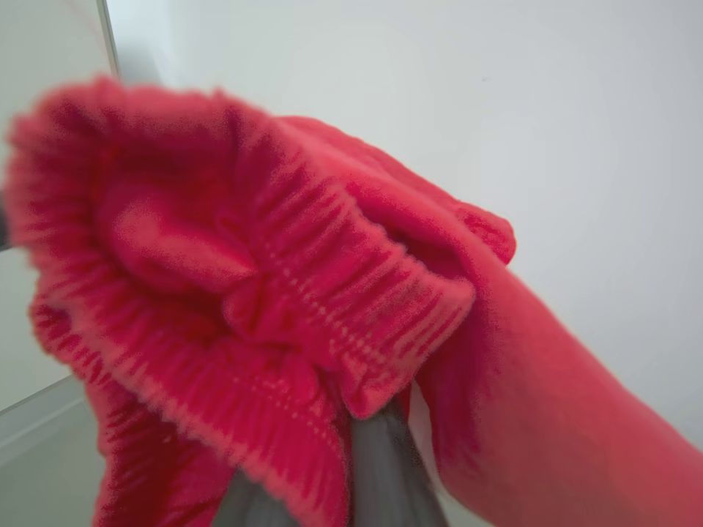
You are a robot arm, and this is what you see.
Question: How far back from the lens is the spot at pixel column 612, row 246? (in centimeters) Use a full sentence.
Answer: Seen from the camera, the spot at pixel column 612, row 246 lies at a depth of 43.4 cm.

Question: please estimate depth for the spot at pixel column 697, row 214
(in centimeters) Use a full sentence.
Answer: In this image, the depth of the spot at pixel column 697, row 214 is roughly 37.7 cm.

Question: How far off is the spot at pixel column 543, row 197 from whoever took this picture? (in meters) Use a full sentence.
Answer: The spot at pixel column 543, row 197 lies at roughly 0.462 m from the camera.

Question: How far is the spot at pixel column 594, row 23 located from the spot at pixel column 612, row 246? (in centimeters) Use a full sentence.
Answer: The spot at pixel column 594, row 23 and the spot at pixel column 612, row 246 are 24.2 cm apart.

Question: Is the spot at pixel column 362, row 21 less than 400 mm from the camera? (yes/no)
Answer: no

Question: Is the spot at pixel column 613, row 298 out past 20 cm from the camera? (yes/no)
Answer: yes

